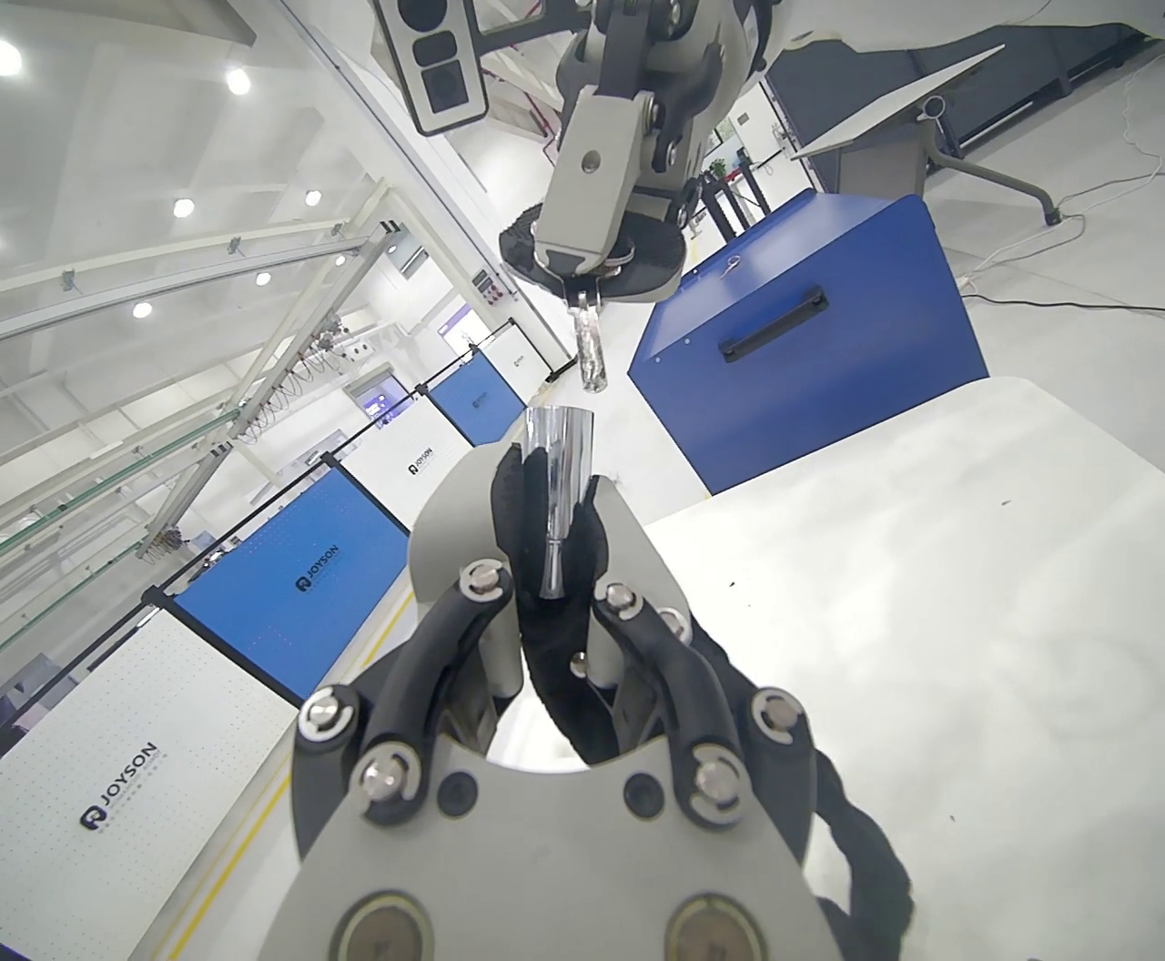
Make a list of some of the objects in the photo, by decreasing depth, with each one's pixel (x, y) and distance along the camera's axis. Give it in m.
- white partition panel: [511, 353]; 5.915 m
- blue partition panel: [475, 397]; 4.981 m
- white partition panel: [401, 462]; 3.846 m
- blue partition panel: [289, 598]; 2.756 m
- white folding table: [885, 148]; 1.900 m
- blue metal toolbox: [832, 318]; 0.554 m

